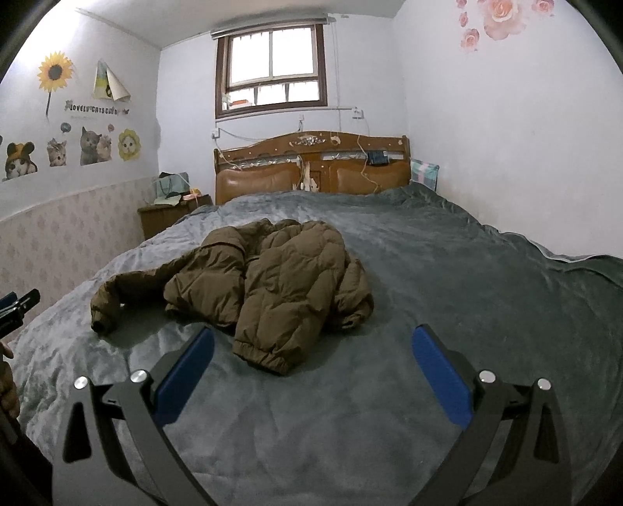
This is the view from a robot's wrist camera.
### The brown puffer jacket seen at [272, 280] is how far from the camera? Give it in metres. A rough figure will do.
0.4 m

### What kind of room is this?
A bedroom

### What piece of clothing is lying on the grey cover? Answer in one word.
Jacket

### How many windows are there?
Just one

